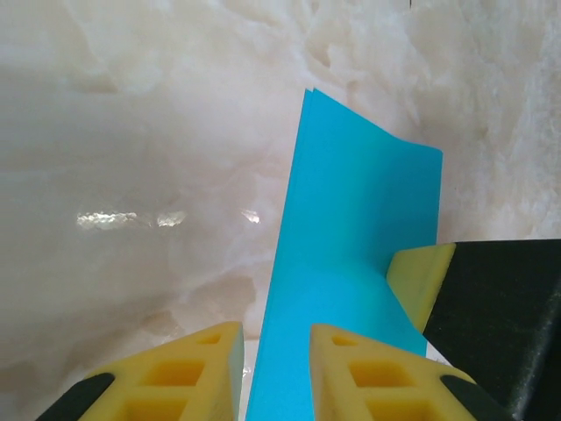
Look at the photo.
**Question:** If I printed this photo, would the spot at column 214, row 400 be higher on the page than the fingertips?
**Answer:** Nope.

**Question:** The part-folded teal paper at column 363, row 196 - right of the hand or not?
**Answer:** Yep.

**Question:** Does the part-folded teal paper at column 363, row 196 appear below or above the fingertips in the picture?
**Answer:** Above.

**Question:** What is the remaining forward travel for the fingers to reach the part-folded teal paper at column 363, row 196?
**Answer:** Around 2.9 in.

